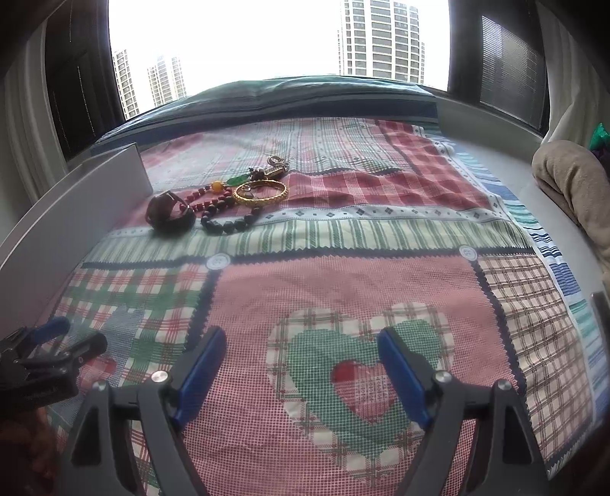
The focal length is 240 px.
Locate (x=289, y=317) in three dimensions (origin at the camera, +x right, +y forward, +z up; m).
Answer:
(-0.008, 0.164, -0.039)

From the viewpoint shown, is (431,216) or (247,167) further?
(247,167)

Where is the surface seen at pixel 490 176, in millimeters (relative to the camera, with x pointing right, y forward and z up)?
(374, 325, 170)

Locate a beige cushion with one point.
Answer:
(572,183)

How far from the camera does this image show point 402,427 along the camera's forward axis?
0.334 feet

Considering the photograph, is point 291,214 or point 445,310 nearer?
point 445,310

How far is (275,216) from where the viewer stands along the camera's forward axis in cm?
24.8

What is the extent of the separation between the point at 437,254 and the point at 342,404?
163mm

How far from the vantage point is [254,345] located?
15.1cm

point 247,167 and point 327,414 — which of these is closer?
point 327,414

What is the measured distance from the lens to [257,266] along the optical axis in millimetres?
200

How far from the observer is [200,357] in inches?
3.32

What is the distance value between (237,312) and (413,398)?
0.135 meters

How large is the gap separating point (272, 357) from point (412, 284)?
0.407ft

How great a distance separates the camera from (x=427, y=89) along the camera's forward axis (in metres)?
0.513

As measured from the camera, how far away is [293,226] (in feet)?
0.763

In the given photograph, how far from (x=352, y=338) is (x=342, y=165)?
270 millimetres

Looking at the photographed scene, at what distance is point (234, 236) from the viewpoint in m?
0.228
